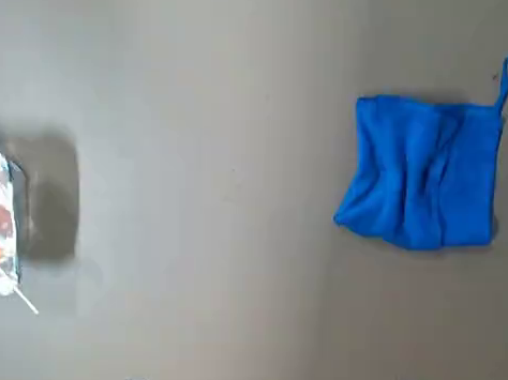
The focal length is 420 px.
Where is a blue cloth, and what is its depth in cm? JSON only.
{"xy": [421, 188], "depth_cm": 41.9}
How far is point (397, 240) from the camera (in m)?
0.437
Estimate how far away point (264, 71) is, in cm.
40.7
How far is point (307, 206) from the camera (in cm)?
44.3
